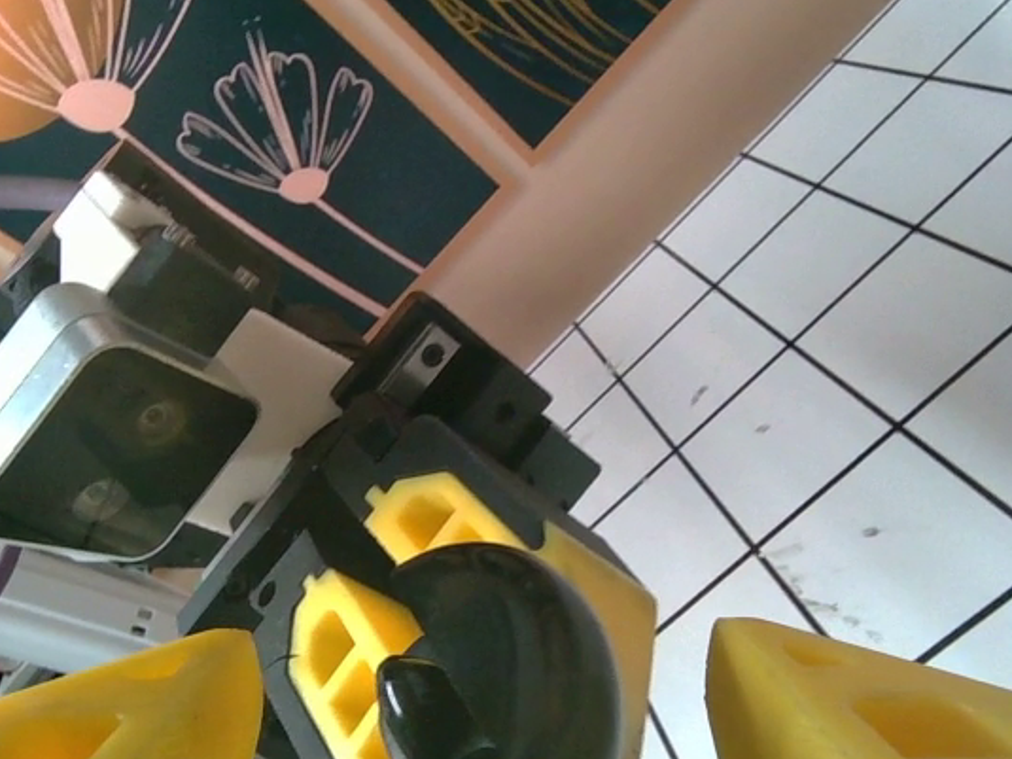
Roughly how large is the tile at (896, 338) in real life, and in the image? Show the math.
Physical span: about 9.5 cm
Edge pixels: (849, 382), (982, 261)
Span in pixels = sqrt((982 - 849)^2 + (382 - 261)^2) = 180 px
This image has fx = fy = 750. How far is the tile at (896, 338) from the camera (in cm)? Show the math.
Depth = focal length * physical span / span in pixels = 750 * 9.5 / 180 = 39.6 cm
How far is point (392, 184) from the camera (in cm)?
66.2
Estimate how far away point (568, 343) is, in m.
0.666
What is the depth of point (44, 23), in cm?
54.9
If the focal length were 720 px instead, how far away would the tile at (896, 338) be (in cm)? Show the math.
Depth = focal length * physical span / span in pixels = 720 * 9.5 / 180 = 38.0 cm
